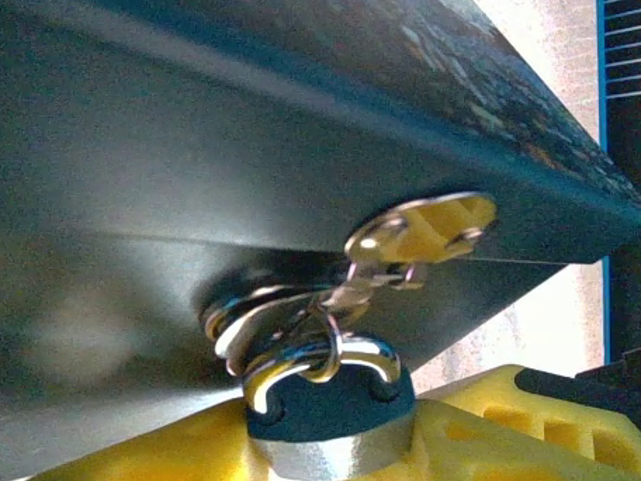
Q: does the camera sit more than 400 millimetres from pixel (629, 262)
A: Yes
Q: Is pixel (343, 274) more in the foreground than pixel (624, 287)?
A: Yes
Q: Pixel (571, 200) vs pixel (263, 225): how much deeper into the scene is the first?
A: 22 millimetres
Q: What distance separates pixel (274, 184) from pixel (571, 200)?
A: 46 millimetres
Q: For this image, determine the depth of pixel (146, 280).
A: 59 millimetres
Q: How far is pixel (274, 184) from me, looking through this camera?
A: 46 millimetres
